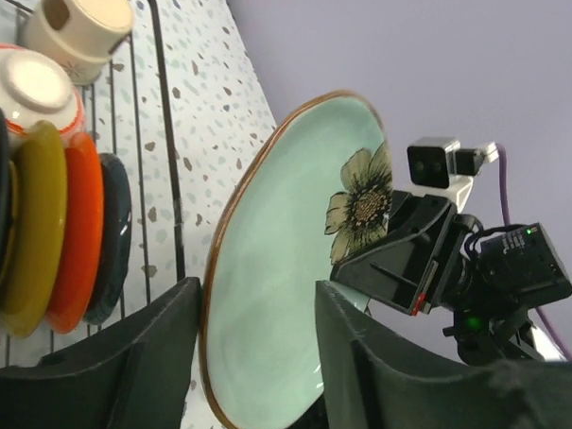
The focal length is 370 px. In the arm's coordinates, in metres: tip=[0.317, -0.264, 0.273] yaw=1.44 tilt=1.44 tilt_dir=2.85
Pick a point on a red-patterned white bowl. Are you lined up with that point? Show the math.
Red-patterned white bowl: at (16, 78)
Spot straight below the gripper: (229, 295)
Offset right in the image ≈ -0.086 m
Offset up in the image ≈ 0.180 m
Image right, in the arm's axes = (cos(yaw), sin(yaw)) = (cos(1.44), sin(1.44)) = (0.130, 0.991)
Image up, in the arm's axes = (-sin(yaw), cos(yaw)) = (-0.991, 0.130)
Move = offset right * image right + offset up * image up = -0.086 * (0.130, 0.991) + 0.180 * (-0.991, 0.130) = (-0.190, -0.062) m
Goal = tip + move = (0.317, -0.264) + (-0.190, -0.062) = (0.127, -0.326) m
Distance to move = sqrt((-0.190)^2 + (-0.062)^2) = 0.200 m
Lined up (within 0.02 m)? 0.200 >= 0.02, so no
